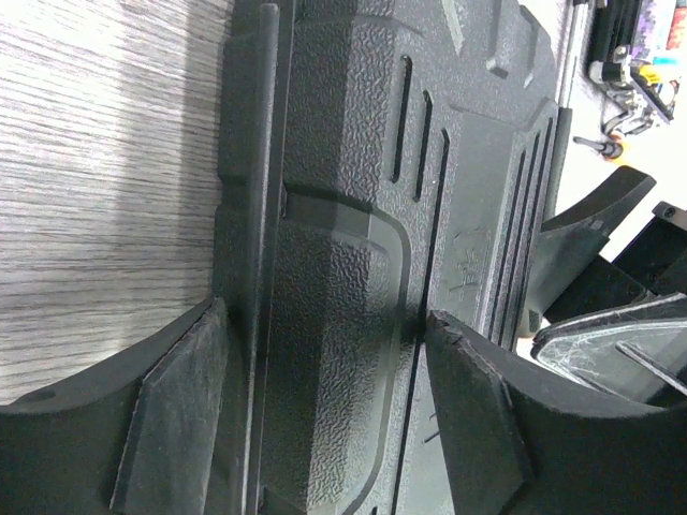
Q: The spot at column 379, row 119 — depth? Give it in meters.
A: 0.110 m
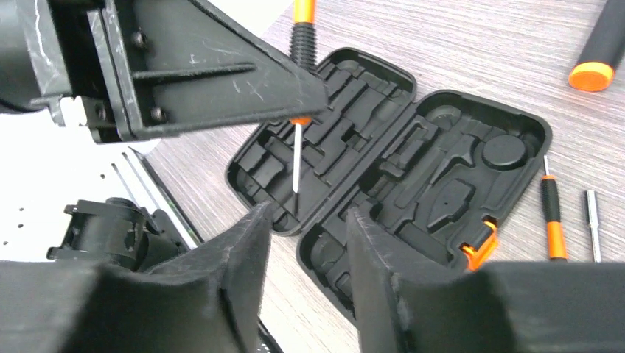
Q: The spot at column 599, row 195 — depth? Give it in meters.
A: 0.281 m
